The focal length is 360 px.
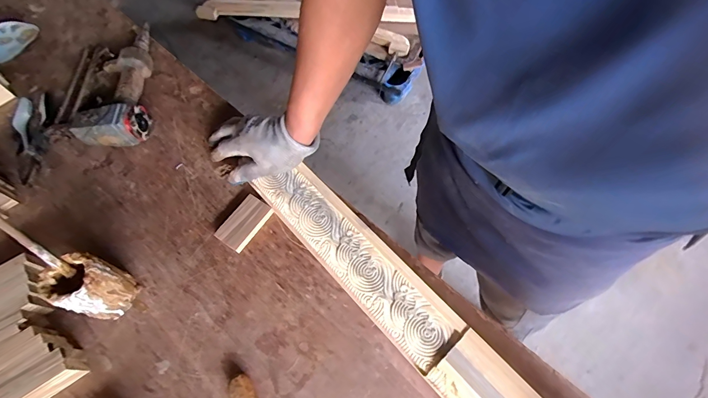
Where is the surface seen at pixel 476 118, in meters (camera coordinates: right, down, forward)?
(0.102, -0.067, 0.296)

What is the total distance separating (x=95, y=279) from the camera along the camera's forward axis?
1.390ft

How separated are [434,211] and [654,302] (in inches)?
41.03

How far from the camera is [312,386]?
0.448 meters

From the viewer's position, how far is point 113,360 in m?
0.459

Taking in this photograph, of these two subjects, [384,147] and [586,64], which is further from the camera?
[384,147]

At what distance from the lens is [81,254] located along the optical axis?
0.429 metres

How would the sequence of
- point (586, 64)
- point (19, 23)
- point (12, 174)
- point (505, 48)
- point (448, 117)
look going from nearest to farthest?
point (586, 64) < point (505, 48) < point (448, 117) < point (12, 174) < point (19, 23)

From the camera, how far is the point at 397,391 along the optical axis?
44.0 cm

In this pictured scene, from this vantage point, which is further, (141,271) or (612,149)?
(141,271)

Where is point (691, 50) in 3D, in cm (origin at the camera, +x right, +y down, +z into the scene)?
(14.1, -6.2, 14.8)

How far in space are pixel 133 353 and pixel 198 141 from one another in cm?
34.0

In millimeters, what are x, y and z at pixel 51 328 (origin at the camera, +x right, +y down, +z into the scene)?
(-398, 171, 467)

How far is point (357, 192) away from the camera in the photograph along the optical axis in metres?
1.432

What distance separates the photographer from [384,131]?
1.580m

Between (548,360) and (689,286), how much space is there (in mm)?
552

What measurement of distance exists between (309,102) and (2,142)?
569mm

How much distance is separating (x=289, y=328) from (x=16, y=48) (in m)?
0.810

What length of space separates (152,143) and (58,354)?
1.104ft

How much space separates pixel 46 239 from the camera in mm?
527

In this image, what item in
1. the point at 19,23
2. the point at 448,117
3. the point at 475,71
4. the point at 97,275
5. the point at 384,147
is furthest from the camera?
the point at 384,147

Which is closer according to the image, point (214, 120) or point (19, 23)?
point (214, 120)

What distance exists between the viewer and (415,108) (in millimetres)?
1657
